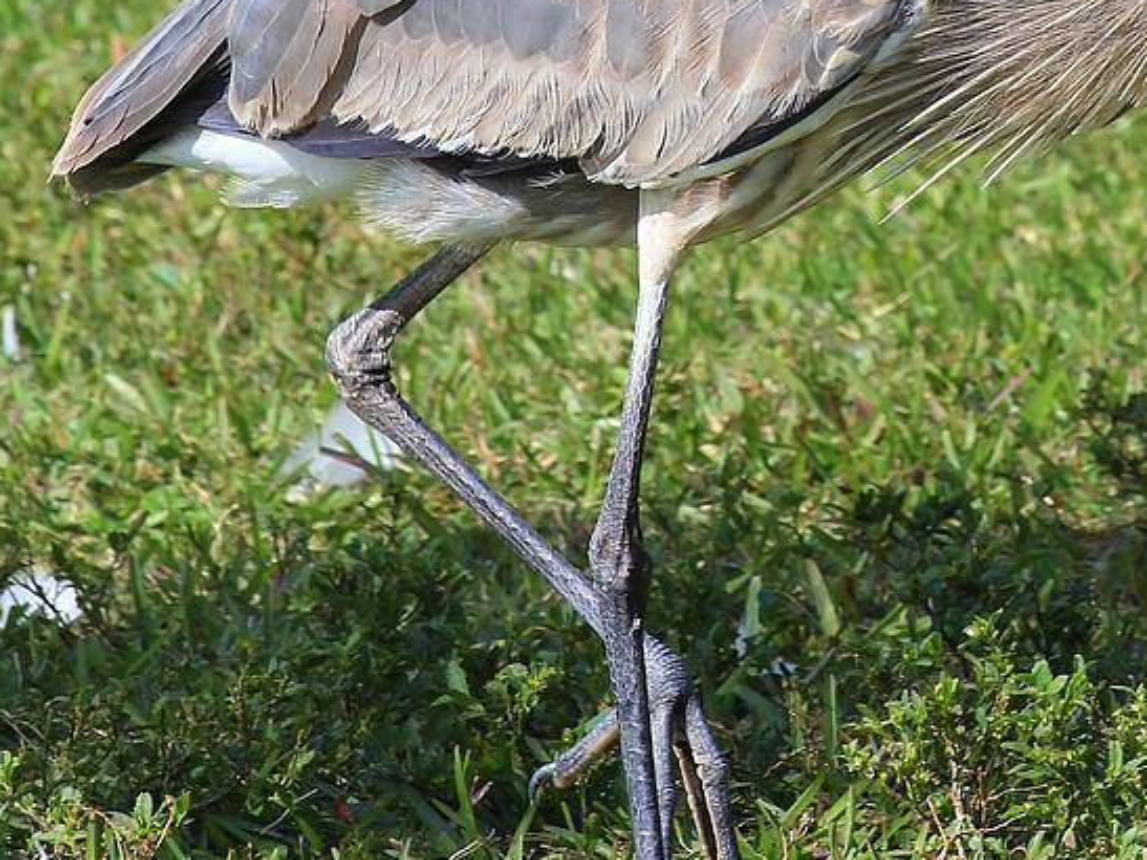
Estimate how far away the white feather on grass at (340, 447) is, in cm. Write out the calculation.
Opposite edges: (363, 422), (296, 491)
True size ≈ 16.3 cm
Size in pixels = √((363 − 296)² + (491 − 422)²) = 96 px
Focal length ≈ 5540 px
Distance from the camera = focal length × true size ÷ size in pixels = 5540 × 16.3 ÷ 96 = 940.6 cm
